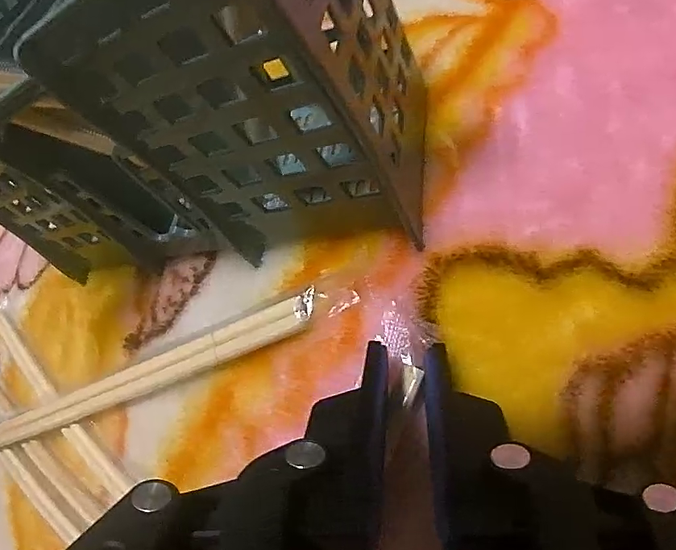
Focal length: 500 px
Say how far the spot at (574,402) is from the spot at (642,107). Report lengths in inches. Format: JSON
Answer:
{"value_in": 3.6}
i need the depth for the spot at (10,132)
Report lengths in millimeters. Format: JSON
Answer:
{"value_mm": 121}
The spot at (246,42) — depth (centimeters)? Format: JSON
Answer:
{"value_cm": 8.5}
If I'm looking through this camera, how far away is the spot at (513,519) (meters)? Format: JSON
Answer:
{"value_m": 0.070}
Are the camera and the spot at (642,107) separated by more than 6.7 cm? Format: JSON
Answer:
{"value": true}
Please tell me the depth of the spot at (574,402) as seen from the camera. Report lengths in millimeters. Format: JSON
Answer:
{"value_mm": 105}
